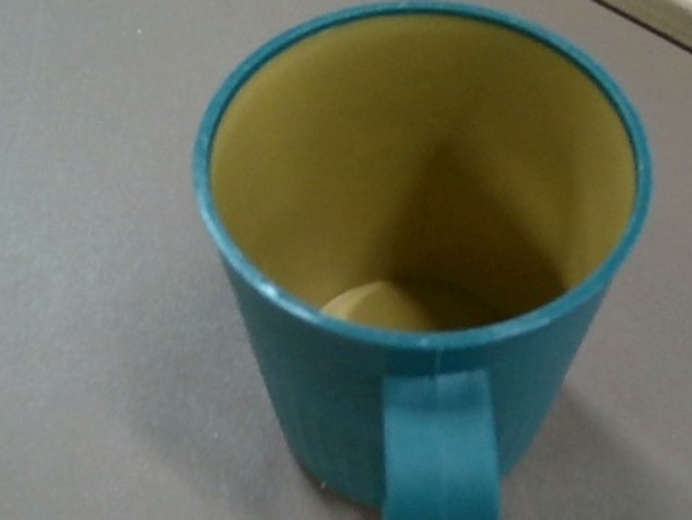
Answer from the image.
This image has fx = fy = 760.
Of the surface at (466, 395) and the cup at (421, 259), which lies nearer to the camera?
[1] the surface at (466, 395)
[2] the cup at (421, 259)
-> 1
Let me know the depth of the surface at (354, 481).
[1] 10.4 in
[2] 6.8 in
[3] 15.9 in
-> 2
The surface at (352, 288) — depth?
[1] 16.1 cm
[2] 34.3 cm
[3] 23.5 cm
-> 3
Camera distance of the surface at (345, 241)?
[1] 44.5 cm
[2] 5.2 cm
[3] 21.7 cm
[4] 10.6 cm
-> 3
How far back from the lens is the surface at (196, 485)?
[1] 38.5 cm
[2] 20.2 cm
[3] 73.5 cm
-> 2
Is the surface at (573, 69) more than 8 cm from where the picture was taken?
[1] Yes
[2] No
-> 1
